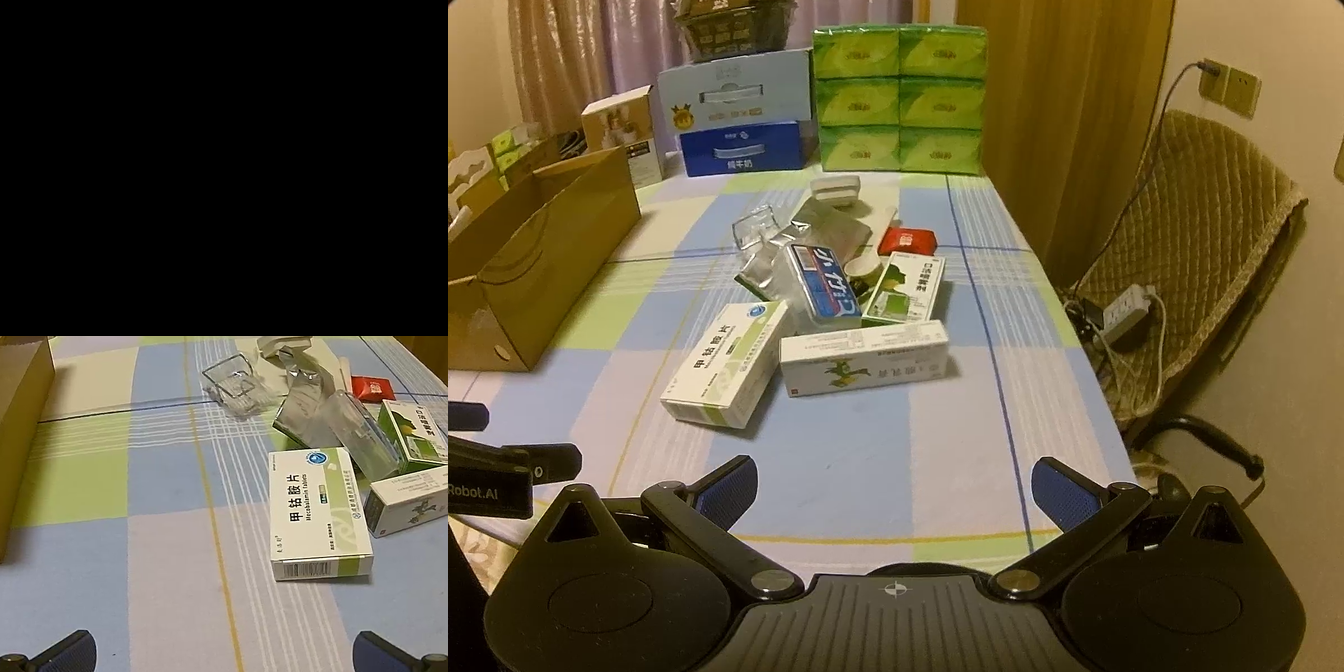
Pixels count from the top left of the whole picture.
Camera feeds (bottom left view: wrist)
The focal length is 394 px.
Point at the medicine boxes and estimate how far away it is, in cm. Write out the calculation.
Pixel: (316, 514)
Opposite edges: (269, 516), (364, 512)
Apparent size = √((364 - 269)² + (516 - 512)²) = 95 px
Physical size ≈ 7.1 cm
Depth = focal length · physical size / apparent size = 394 · 7.1 / 95 = 29.4 cm
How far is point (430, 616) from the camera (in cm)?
26.3
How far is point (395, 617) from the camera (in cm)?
26.3
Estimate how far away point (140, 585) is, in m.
0.280
